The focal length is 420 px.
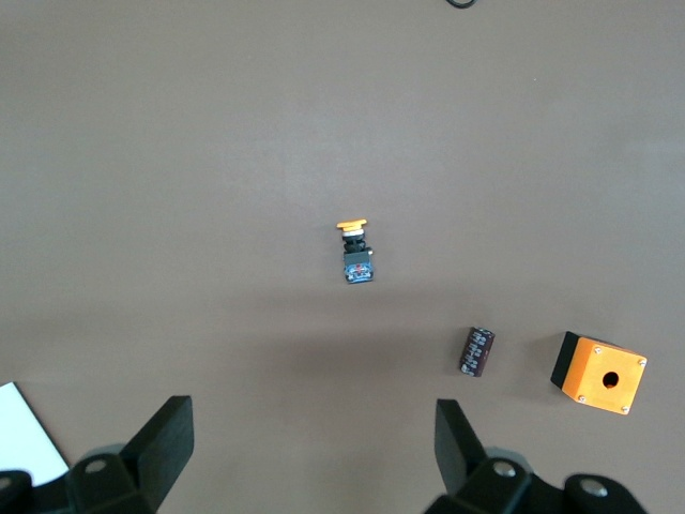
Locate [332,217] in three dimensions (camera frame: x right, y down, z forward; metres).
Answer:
(-0.017, -0.054, 0.552)

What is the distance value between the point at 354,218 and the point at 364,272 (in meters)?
0.07

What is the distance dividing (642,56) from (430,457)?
608mm

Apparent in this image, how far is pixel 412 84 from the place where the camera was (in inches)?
20.99

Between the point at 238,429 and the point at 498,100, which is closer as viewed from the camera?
the point at 498,100

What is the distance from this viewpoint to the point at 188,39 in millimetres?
527

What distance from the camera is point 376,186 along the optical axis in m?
0.55

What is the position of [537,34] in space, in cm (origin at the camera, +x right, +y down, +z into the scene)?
(24.7, -28.8, 52.7)

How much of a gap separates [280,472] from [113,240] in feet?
1.31

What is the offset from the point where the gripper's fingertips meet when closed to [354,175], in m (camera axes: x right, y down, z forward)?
(0.023, -0.170, 0.382)

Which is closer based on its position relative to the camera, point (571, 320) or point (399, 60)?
point (399, 60)

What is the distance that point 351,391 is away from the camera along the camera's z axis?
0.58 meters

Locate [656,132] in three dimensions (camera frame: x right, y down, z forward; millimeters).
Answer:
(410, -166, 540)

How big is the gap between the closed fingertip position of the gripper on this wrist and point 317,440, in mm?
466

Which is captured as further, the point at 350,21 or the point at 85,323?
the point at 85,323

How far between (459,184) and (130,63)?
45.6 centimetres

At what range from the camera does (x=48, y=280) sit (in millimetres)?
560

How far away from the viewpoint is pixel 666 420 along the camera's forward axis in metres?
0.58

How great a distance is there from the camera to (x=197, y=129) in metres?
0.54

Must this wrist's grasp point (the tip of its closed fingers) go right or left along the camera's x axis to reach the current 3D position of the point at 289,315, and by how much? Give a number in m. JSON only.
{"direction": "left", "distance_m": 0.065}

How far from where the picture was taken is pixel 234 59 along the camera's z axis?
530mm

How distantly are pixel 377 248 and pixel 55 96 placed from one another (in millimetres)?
466

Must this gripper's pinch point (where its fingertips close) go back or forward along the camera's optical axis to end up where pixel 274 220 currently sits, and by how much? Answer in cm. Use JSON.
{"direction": "forward", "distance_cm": 38.8}

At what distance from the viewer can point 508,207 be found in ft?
1.80

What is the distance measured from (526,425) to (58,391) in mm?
662
